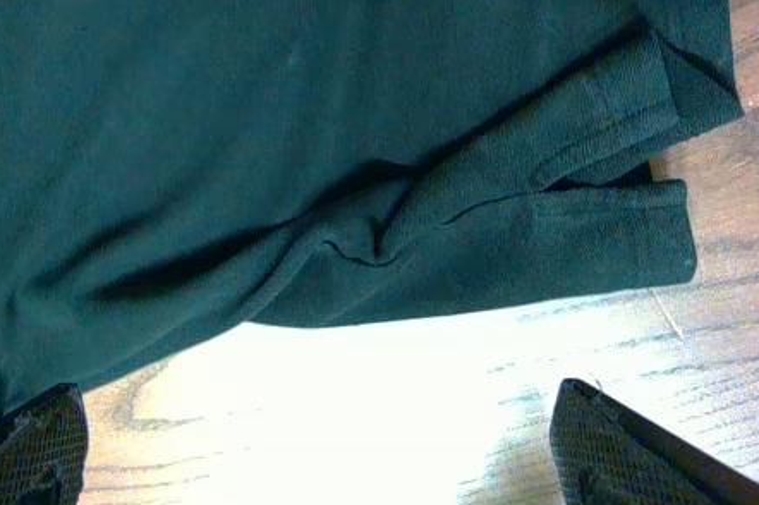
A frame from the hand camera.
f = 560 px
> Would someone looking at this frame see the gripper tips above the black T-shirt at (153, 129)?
Nope.
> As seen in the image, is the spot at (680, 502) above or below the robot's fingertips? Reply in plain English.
In the image, the spot at (680, 502) is below the robot's fingertips.
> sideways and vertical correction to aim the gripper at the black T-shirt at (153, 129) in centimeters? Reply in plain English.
7.3 cm to the left and 0.6 cm up, roughly.
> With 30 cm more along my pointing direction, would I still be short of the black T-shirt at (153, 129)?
nope
